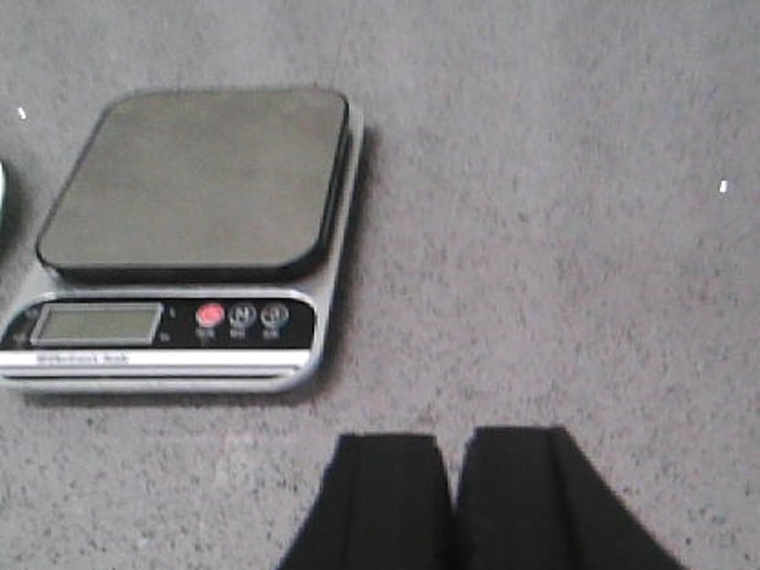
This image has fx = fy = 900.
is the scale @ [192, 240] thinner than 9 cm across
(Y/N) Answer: N
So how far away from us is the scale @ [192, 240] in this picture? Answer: Around 42.0 cm
